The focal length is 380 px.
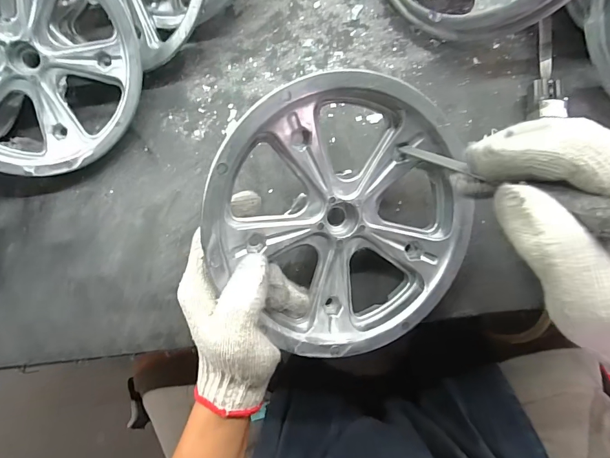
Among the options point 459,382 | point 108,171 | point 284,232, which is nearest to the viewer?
point 284,232

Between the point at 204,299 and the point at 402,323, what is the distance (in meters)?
0.166

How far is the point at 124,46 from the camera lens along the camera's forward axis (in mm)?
358

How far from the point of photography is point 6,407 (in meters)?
1.161

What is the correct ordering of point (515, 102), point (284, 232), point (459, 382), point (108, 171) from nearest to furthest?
point (284, 232)
point (515, 102)
point (108, 171)
point (459, 382)

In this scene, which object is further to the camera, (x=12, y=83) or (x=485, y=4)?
(x=12, y=83)

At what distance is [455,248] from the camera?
0.326 meters

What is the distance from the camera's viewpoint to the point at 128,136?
398 millimetres

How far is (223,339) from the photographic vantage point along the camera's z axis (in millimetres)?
256

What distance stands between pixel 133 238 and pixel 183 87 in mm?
167

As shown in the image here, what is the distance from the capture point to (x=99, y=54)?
0.371m

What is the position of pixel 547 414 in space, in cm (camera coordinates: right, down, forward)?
(25.7, 19.6, 40.1)

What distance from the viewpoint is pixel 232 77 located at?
1.311 feet

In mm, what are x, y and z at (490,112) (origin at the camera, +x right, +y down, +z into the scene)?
(180, -112, 366)

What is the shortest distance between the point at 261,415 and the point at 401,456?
0.163 meters

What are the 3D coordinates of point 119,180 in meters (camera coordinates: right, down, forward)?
(-0.194, -0.050, 0.396)

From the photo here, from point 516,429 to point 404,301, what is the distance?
0.212m

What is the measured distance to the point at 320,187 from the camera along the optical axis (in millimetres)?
299

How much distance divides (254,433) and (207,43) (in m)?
0.437

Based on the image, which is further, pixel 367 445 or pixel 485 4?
pixel 367 445

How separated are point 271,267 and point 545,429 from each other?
346 millimetres

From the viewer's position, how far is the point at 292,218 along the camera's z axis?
0.980ft

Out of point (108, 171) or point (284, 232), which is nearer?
point (284, 232)
